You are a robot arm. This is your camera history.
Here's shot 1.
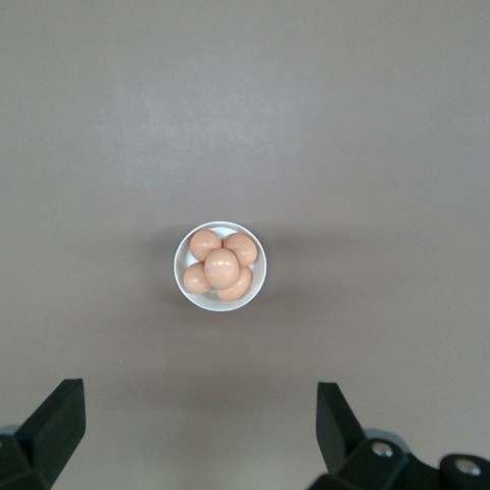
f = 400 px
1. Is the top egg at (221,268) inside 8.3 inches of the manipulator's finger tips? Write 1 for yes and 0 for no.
0
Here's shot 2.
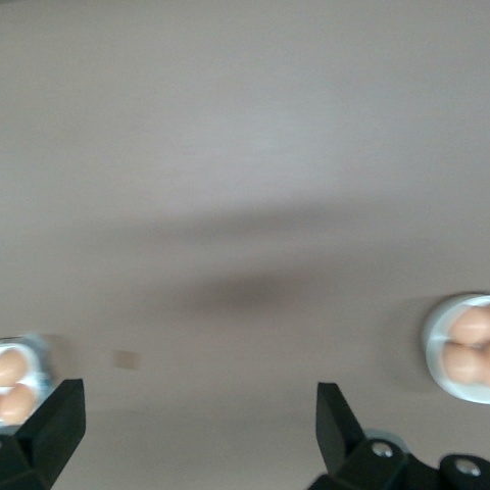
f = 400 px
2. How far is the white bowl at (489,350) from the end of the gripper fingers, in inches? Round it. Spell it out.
Fifteen inches
